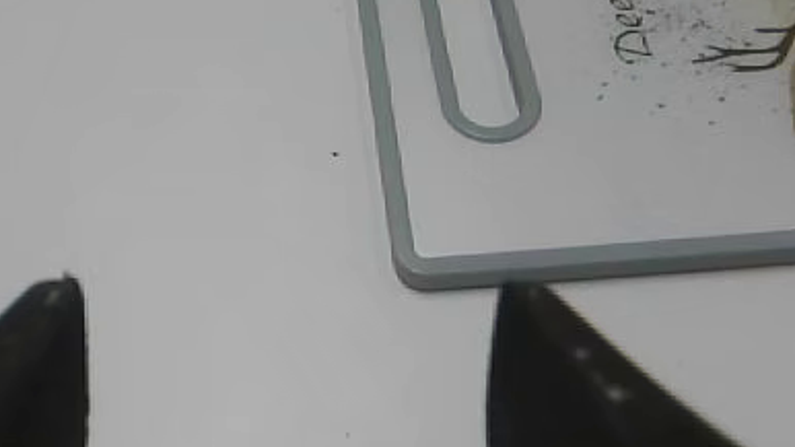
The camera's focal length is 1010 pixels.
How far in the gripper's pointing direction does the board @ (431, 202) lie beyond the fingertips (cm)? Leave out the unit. 24.7
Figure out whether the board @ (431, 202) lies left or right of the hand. right
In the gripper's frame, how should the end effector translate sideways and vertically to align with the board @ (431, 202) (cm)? 5.8 to the right / 10.4 down
